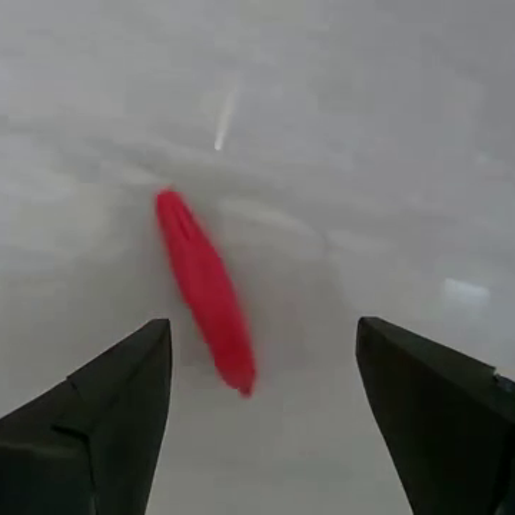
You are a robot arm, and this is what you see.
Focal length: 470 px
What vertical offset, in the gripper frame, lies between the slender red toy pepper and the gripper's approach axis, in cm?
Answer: About 0.4 cm up.
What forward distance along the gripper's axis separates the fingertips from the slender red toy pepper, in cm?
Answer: Still 2.1 cm.
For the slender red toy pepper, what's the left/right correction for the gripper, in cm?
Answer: Something like 1.4 cm to the left.
